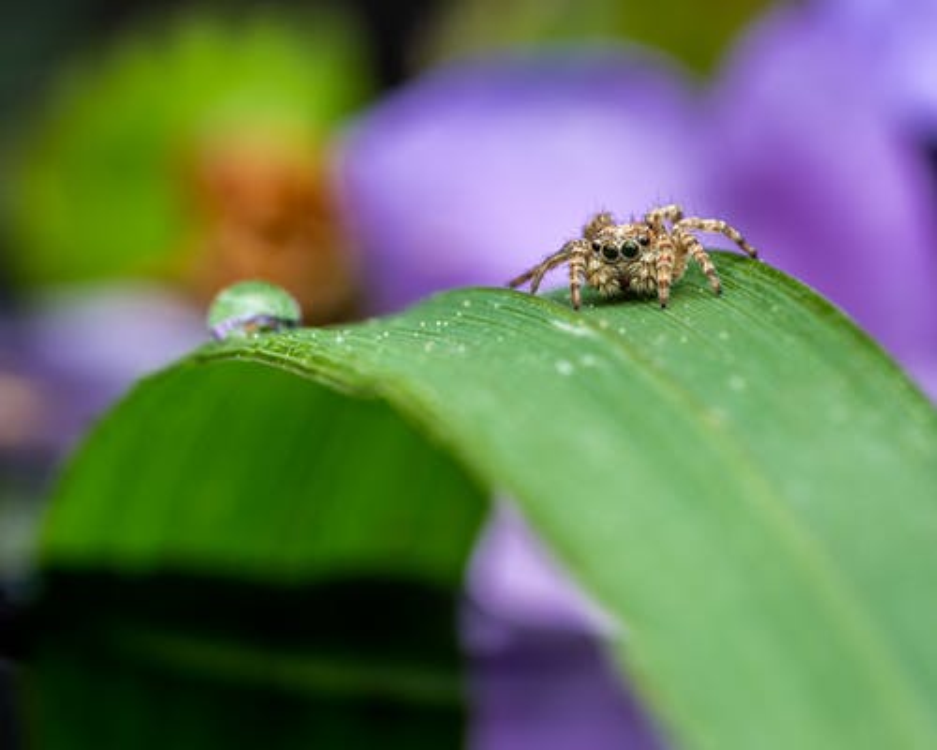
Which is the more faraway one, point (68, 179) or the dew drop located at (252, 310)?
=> Point (68, 179).
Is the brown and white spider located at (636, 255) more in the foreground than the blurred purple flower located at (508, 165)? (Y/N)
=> Y.
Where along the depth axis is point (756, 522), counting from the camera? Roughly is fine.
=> About 8 cm.
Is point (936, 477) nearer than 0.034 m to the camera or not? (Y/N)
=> N.
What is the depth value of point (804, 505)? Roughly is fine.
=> About 8 cm.
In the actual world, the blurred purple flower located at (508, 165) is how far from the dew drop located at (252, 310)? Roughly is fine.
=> About 9 cm.
